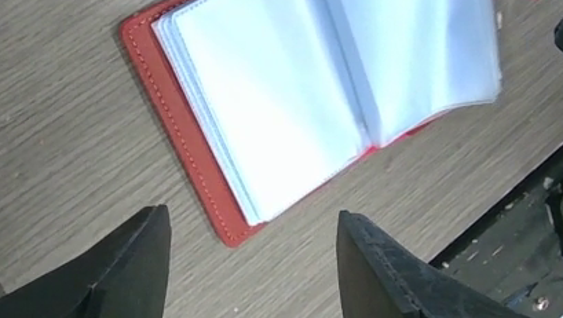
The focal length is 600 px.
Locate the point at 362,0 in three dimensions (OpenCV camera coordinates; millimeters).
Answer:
(32, -62, 235)

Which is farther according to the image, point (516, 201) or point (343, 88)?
point (516, 201)

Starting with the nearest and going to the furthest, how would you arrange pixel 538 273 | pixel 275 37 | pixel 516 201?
pixel 275 37 < pixel 516 201 < pixel 538 273

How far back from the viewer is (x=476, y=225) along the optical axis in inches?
13.56

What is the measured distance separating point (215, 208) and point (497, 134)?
0.169 m

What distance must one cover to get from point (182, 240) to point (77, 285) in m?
0.157

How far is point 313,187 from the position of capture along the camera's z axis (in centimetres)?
26.1

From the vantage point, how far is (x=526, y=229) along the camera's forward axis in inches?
14.17

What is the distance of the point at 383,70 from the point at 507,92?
0.105 meters

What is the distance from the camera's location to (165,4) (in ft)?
0.701

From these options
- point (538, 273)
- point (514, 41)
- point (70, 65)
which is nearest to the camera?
point (70, 65)

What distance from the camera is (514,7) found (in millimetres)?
307

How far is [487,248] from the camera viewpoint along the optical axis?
13.71 inches

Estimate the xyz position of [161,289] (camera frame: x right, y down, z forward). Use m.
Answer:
(-0.028, 0.030, 0.137)

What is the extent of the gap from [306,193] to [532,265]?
0.612ft

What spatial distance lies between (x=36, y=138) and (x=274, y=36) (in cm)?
9.7

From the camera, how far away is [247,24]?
0.226 m

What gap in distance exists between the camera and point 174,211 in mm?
242

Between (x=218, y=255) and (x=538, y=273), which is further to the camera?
(x=538, y=273)

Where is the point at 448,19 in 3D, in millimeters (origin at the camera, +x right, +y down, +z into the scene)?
(67, -56, 241)

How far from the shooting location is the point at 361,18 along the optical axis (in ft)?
0.778

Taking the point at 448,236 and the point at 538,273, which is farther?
the point at 538,273

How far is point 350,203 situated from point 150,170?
10.3 cm
